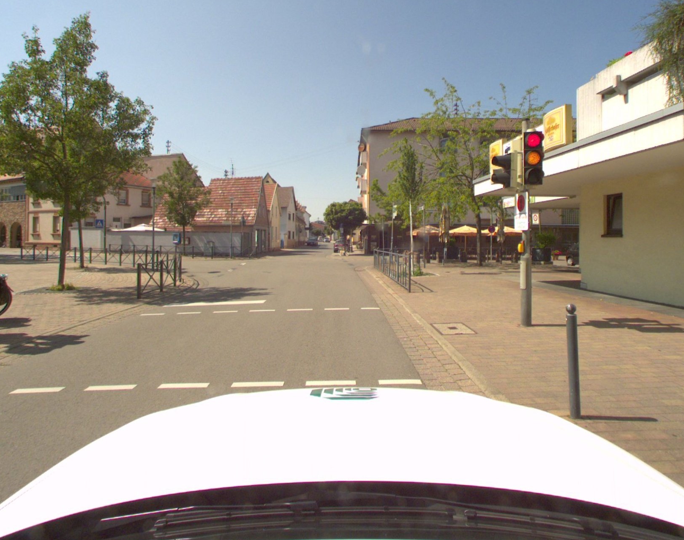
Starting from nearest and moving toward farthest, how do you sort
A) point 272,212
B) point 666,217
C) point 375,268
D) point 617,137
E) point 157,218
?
point 617,137 → point 666,217 → point 375,268 → point 157,218 → point 272,212

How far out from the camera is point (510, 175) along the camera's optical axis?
628 cm

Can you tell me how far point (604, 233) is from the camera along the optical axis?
9993 mm

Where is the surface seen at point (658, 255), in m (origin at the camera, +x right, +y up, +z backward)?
(6.45, 0.32, -8.48)

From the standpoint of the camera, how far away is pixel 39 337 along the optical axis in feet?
21.4

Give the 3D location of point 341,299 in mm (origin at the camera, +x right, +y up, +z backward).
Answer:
(-47, -648, -9770)

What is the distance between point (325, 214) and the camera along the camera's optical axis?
3844 cm

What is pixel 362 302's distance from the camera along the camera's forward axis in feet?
30.4

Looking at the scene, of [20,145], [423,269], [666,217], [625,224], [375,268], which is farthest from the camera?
[375,268]

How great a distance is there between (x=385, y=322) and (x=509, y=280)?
7007 mm

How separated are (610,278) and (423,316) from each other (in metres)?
5.47

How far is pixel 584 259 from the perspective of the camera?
10.8 metres

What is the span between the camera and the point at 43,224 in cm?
4113

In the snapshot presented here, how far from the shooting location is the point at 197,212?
130ft

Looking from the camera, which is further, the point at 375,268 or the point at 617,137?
the point at 375,268

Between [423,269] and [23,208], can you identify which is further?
[23,208]

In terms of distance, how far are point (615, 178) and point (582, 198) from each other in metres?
1.25

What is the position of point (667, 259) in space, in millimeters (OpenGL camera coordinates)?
(6465, 225, -8273)

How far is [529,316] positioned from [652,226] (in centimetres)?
390

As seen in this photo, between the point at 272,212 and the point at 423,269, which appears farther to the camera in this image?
the point at 272,212

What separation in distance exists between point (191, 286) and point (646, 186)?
13069 millimetres

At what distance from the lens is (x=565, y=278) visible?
13.3m

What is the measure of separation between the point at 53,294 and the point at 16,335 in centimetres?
537
